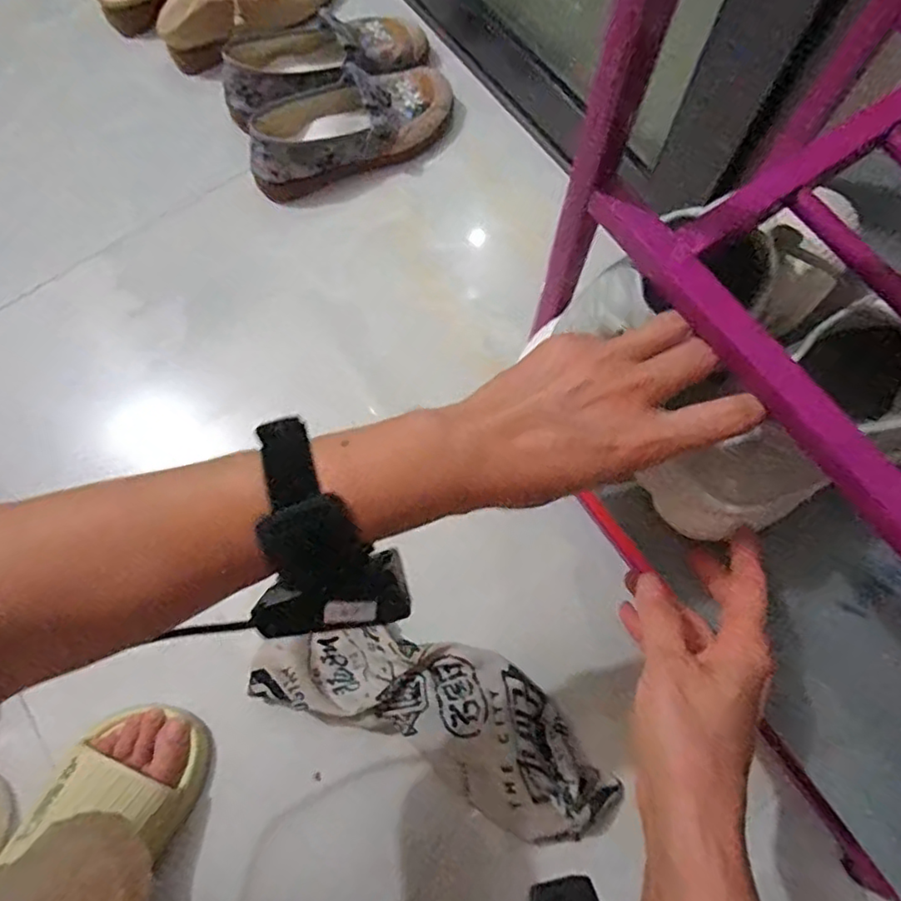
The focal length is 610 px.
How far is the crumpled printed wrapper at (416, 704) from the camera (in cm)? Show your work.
Edge pixels: (269, 640), (611, 819)
True size parallel to the image plane: about 32.7 cm
Size in pixels = sqrt((611 - 269)^2 + (819 - 640)^2) = 386 px
Depth = focal length * true size / size in pixels = 610 * 32.7 / 386 = 51.7 cm
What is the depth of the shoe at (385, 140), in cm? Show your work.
Edge pixels: (249, 161), (451, 89)
True size parallel to the image plane: about 23.8 cm
Size in pixels = sqrt((451 - 249)^2 + (161 - 89)^2) = 214 px
Depth = focal length * true size / size in pixels = 610 * 23.8 / 214 = 67.8 cm
